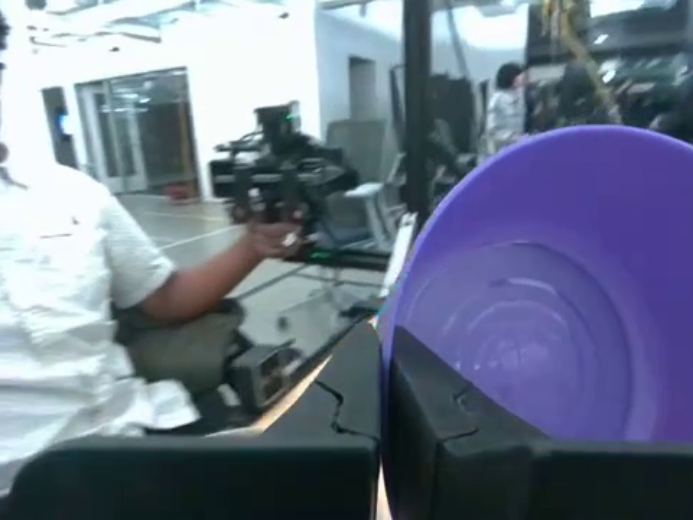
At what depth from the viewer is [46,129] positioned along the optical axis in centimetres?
450.9

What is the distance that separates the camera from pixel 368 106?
446.2cm

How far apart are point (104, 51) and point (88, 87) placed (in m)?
0.39

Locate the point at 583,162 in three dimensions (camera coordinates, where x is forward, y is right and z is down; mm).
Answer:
(123, 62, -26)

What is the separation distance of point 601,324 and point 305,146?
26.93 inches

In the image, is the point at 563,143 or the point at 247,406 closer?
the point at 563,143

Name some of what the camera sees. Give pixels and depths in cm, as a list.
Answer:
- person [12,275]: 55.5 cm

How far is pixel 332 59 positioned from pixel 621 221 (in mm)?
4677

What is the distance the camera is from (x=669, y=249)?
0.13 m

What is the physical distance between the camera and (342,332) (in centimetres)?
60.5

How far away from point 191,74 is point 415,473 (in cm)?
518.6

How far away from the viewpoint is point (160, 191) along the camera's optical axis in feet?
16.23

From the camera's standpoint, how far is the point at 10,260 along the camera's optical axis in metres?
0.56

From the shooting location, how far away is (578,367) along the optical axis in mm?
143

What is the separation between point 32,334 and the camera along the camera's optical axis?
0.56 m

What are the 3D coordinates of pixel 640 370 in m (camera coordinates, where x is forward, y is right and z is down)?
(0.143, 0.090, 0.034)

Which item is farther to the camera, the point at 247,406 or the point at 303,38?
the point at 303,38

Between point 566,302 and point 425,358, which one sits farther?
point 566,302
